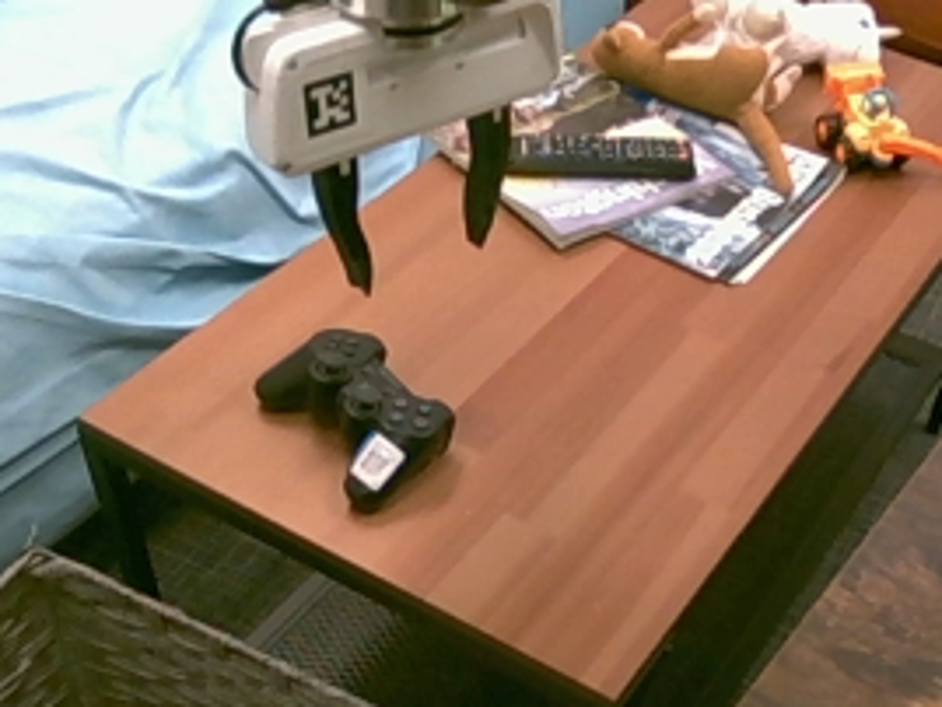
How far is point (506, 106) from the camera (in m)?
0.84
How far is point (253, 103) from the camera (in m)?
0.74
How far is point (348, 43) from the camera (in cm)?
73.5
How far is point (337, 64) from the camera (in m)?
0.74
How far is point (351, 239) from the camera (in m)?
0.82
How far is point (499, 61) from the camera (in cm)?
80.7
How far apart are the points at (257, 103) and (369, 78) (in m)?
0.06
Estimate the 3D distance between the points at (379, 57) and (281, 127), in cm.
6.9
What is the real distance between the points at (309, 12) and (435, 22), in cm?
6.6
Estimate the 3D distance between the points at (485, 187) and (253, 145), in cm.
15.9
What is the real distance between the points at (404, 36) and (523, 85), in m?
0.10
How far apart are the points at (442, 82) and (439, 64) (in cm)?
1.1
